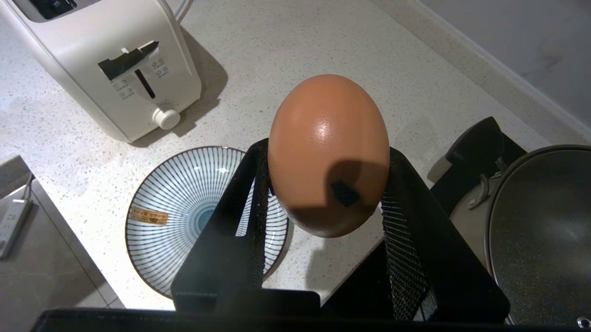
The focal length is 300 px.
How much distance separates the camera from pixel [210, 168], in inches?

Around 14.4 inches.

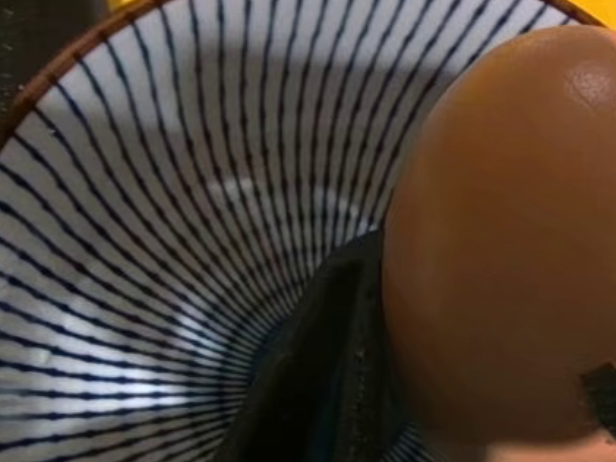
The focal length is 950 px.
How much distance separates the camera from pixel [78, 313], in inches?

Around 5.1 inches.

